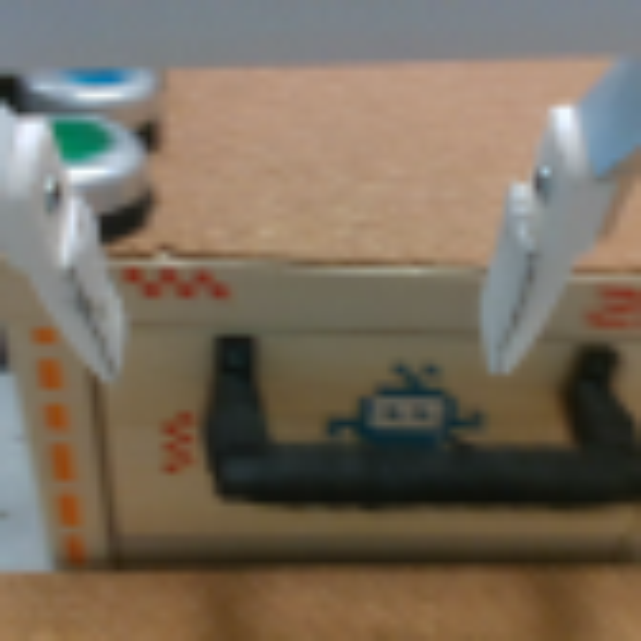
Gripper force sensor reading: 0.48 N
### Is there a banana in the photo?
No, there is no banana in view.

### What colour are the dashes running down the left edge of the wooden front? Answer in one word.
Orange

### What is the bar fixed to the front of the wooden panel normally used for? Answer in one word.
Pulling

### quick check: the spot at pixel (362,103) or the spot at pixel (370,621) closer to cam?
The spot at pixel (370,621)

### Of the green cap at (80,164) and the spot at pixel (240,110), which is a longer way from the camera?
The spot at pixel (240,110)

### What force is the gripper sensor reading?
The gripper force sensor reads 0.48 N.

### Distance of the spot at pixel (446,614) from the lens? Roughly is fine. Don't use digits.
Forty-one centimetres

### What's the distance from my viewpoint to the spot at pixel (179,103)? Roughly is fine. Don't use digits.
Forty-five centimetres

